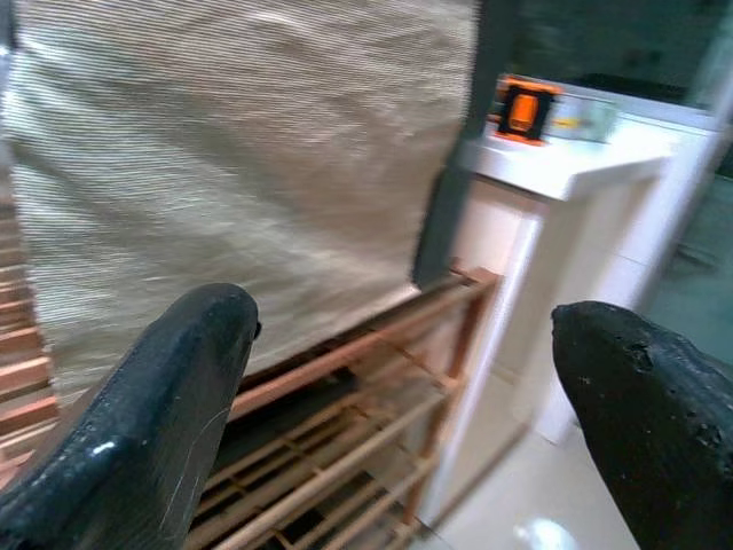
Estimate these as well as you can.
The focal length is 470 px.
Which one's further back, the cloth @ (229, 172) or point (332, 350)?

point (332, 350)

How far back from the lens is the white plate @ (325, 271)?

not in the image

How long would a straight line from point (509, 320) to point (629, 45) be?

roughly 70.4 centimetres

